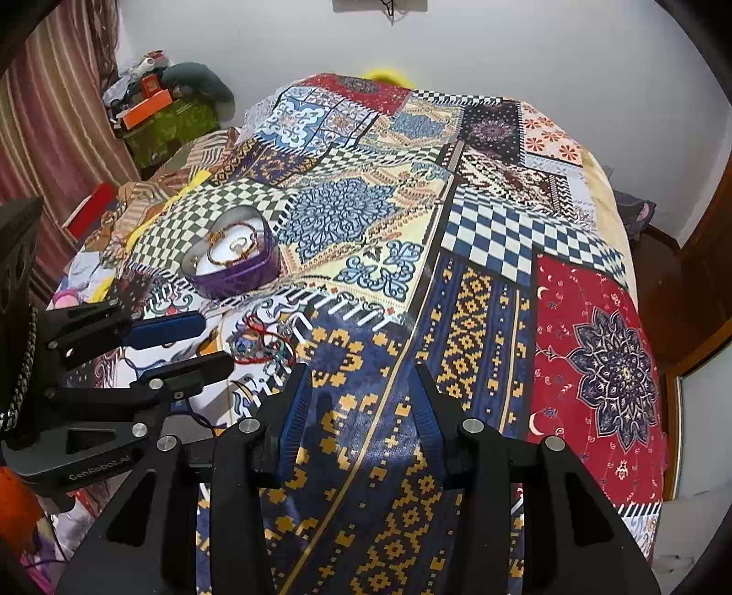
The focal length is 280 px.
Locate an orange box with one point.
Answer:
(147,112)

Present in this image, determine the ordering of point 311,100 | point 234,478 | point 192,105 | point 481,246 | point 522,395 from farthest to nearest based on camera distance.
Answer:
point 192,105
point 311,100
point 481,246
point 522,395
point 234,478

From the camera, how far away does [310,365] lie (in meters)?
0.163

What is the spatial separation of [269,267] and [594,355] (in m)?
0.275

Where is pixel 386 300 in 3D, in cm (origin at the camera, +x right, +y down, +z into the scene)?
(1.9, -0.2, 18.2)

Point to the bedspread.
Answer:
[480,283]

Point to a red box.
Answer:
(89, 206)

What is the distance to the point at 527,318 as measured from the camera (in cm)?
18.0

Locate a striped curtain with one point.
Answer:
(45,114)

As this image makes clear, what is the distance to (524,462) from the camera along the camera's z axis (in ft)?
0.199

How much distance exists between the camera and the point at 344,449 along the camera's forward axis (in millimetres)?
125

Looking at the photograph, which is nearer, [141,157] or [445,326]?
[445,326]

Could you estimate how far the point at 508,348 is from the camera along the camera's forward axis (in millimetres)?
167

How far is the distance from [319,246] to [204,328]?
0.136m

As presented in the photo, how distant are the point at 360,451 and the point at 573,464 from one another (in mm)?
97

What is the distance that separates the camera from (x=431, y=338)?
6.74 inches

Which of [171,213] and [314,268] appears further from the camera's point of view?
[171,213]

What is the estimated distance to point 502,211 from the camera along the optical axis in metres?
0.236

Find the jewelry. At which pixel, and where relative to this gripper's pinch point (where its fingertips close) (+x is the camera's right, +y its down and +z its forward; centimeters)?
(261, 343), offset (-6.3, -1.1, 4.5)

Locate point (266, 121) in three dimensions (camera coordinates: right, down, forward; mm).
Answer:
(-174, -347, 440)

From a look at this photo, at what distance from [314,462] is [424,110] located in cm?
70.0

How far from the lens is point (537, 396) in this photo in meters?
0.143
